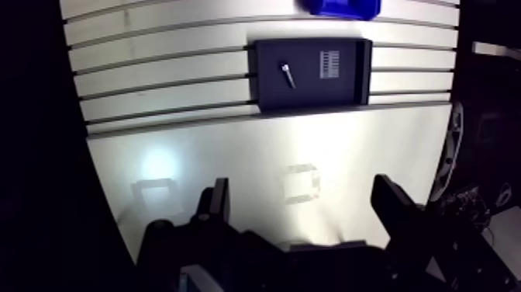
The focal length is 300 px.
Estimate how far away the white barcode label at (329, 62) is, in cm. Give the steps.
True size ~ 5.0 cm
Endpoints: (329, 50), (329, 78)
Size in the image = 78 - 50 = 28 px
Distance = focal length * true size / size in the image = 300 * 5.0 / 28 = 53.6 cm
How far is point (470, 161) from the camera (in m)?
1.923
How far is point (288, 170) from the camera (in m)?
0.599
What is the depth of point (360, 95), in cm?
52.5
